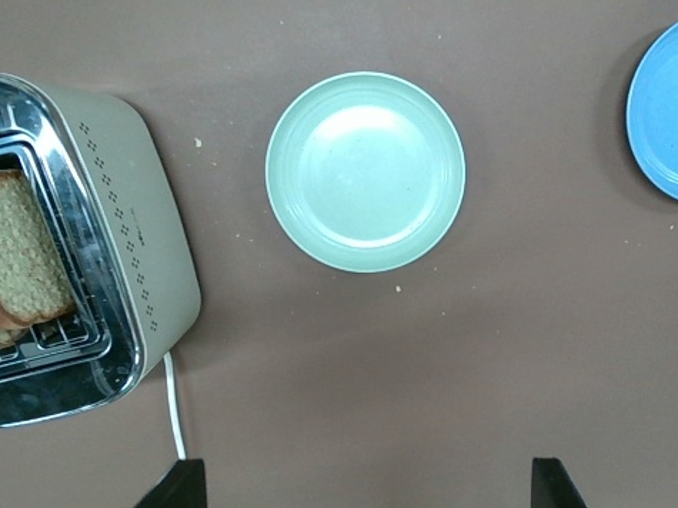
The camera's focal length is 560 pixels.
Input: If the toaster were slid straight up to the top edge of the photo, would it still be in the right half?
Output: no
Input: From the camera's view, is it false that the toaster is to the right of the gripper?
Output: yes
